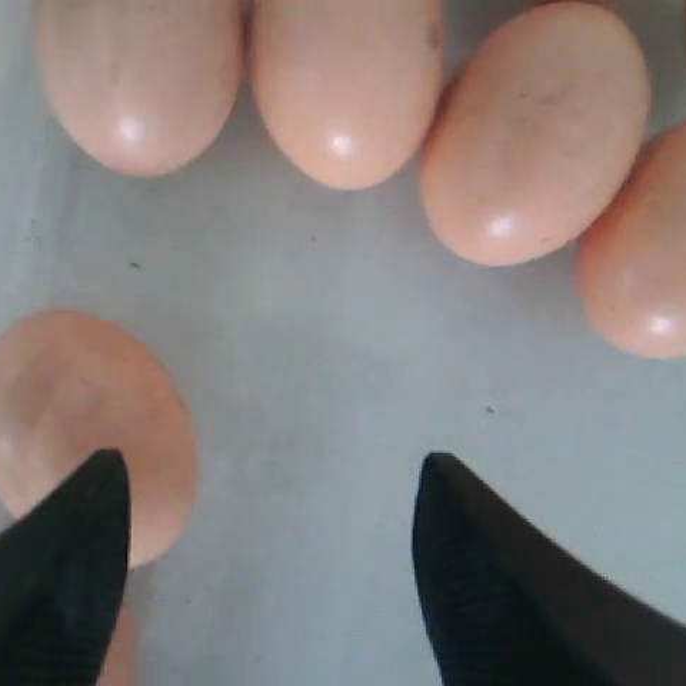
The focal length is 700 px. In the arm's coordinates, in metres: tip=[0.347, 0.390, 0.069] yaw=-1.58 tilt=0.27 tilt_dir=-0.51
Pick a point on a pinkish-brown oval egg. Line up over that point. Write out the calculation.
Pinkish-brown oval egg: at (659, 260)
Going straight down, the gripper lands at: (241, 404)
Gap right in the image ≈ 0.082 m
Gap up in the image ≈ 0.042 m
Image right, in the arm's axes = (cos(yaw), sin(yaw)) = (cos(-1.58), sin(-1.58)) = (-0.009, -1.000)
Image up, in the arm's axes = (-sin(yaw), cos(yaw)) = (1.000, -0.009)
Move = gap right × image right + gap up × image up = 0.082 × (-0.009, -1.000) + 0.042 × (1.000, -0.009) = (0.041, -0.082) m
Target = tip + move = (0.347, 0.390) + (0.041, -0.082) = (0.388, 0.308) m
Length of the move = √(0.041² + (-0.082)²) = 0.092 m
Lined up before the move (within 0.02 m)? 0.092 ≥ 0.02, so no
